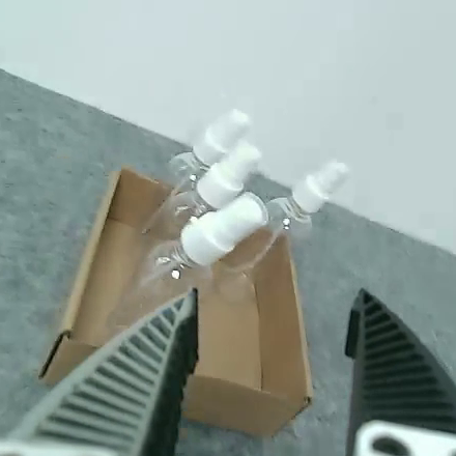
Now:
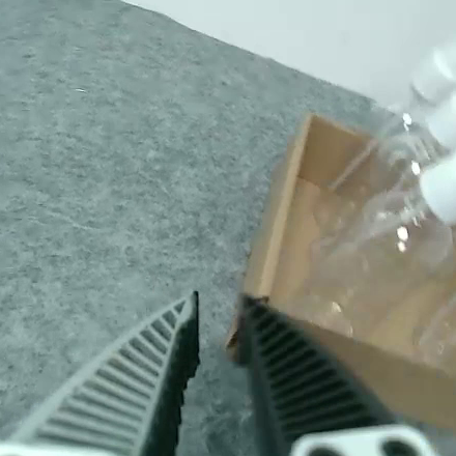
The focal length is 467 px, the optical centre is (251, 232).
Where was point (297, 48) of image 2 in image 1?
[124, 92]
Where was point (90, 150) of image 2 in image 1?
out of view
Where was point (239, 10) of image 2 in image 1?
[65, 56]
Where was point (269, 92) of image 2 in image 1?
[91, 139]
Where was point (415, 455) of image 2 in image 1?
on the gripper
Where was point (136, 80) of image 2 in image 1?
out of view
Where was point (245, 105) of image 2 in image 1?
[66, 151]
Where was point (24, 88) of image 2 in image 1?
out of view
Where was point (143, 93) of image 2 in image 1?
out of view
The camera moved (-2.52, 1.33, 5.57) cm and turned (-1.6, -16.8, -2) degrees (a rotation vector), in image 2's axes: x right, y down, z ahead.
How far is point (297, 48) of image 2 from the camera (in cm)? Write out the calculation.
Same point in image 1: (124, 92)
Lens distortion: small
Without the rotation = (124, 92) rotated by (1.6, 16.8, 2) degrees = (268, 81)
Shift in y = 81 − 48 = 33 px
Pixels from centre = 81 − 232 = -151 px
Depth = (focal length × move down − pixels from centre × move ahead) / shift = (467 × 1.33 − (-151) × 5.57) / 33 = (621.11 − (-841.07)) / 33 = 1462.18 / 33 = 44.3 cm
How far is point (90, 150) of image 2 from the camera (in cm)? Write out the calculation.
Same point in image 1: out of view, so can't triangulate
Depth by eye ≈ 26.6 cm
